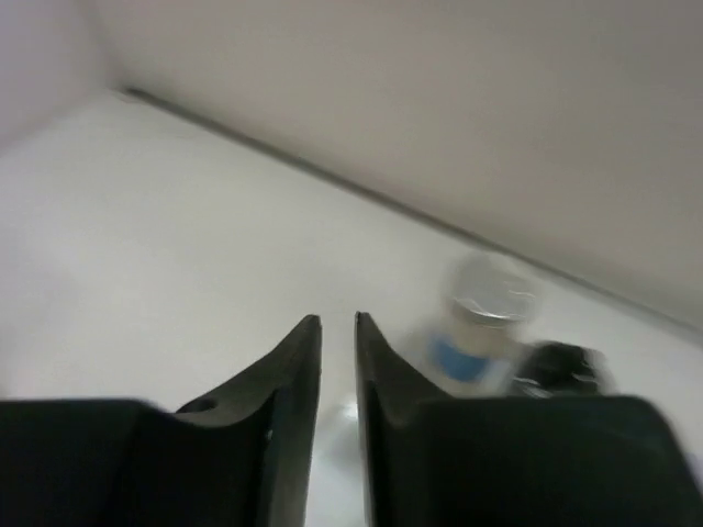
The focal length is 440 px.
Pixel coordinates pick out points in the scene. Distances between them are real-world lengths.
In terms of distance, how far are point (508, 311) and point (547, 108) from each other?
0.680 feet

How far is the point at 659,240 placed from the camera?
1.324 ft

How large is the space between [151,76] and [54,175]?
0.718 feet

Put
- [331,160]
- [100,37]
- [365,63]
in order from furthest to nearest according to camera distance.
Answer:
[100,37], [331,160], [365,63]

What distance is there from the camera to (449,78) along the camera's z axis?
0.408 metres

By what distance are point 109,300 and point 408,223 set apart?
0.345 metres

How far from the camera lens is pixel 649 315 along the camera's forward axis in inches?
17.85

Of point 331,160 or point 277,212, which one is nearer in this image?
point 277,212

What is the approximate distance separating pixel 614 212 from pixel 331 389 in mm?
316

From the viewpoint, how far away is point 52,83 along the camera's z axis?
64.8cm

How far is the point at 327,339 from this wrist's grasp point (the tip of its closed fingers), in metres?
0.289

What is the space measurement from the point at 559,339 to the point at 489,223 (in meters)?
0.150

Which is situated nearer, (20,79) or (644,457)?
(644,457)

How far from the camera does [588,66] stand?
1.110 ft

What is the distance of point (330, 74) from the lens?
0.481m

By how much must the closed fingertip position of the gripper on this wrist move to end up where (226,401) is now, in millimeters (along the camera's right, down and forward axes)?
(-17, 4, -73)

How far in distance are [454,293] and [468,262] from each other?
25 millimetres

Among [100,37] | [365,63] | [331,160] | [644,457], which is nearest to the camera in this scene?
[644,457]

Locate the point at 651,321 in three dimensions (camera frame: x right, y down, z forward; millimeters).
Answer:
(311, 57, 448)

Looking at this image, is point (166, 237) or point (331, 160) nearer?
point (166, 237)

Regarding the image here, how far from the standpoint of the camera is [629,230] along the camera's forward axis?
412mm

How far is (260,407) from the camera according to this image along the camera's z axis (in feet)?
0.233

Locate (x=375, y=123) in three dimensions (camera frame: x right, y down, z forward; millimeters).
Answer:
(24, -163, 495)

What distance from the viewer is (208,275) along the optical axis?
1.574ft

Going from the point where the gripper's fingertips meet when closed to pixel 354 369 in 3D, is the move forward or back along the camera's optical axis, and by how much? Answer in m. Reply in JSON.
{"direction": "forward", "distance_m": 0.265}

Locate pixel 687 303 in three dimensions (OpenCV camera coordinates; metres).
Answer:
(0.336, 0.037, 0.432)

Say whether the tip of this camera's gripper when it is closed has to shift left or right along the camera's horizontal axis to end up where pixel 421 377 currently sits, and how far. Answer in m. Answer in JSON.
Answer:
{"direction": "right", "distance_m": 0.019}
